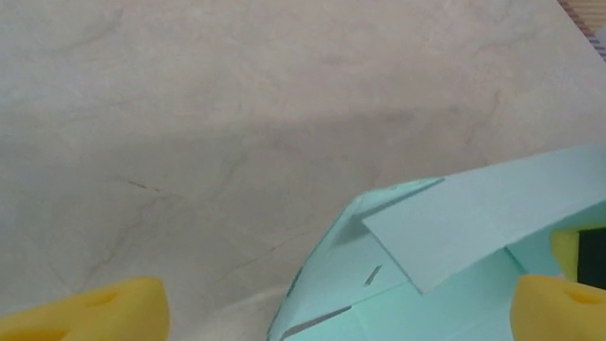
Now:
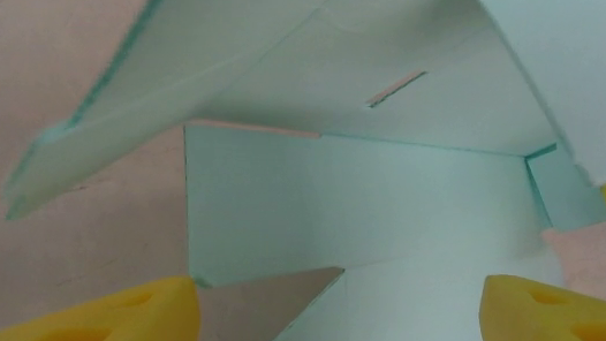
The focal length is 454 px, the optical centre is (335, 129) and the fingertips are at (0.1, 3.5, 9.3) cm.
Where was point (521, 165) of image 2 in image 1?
[503, 252]
